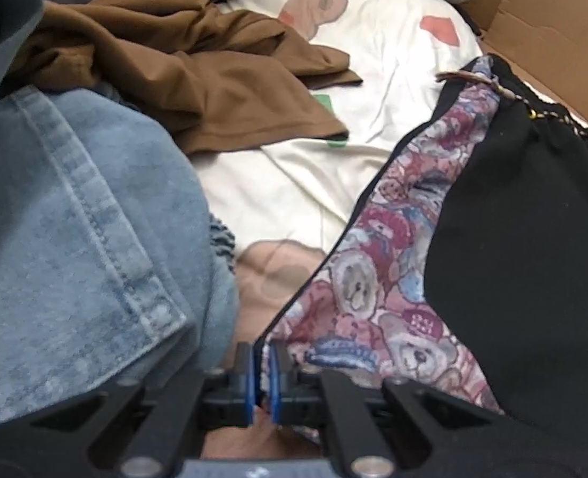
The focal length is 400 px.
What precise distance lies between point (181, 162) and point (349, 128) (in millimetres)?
190

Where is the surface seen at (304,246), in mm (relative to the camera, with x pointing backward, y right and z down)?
(-252, 7, 5)

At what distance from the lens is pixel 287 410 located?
9.0 cm

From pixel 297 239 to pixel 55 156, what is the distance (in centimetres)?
16.0

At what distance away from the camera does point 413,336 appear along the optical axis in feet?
0.697

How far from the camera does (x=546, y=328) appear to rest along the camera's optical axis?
9.28 inches

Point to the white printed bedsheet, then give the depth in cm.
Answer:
[367,43], 40.6 cm

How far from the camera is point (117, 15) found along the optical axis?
0.220 m

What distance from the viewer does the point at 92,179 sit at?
4.95 inches

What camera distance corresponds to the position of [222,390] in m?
0.093

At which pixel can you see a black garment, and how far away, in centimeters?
[553, 256], 27.3 centimeters

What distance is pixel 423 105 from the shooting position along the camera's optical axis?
375 mm

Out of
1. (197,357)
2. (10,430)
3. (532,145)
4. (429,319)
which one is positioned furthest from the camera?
(532,145)

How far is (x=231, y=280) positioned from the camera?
17.3 cm

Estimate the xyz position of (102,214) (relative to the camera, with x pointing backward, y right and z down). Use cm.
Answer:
(-12.2, -6.5, -0.9)

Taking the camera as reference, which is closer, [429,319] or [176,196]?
[176,196]

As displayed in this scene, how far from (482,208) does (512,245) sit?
0.038m

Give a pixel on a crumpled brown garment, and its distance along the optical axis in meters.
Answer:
(207, 60), 0.282 meters

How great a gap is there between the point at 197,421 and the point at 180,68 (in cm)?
21.4

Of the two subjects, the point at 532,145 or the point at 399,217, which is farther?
the point at 532,145
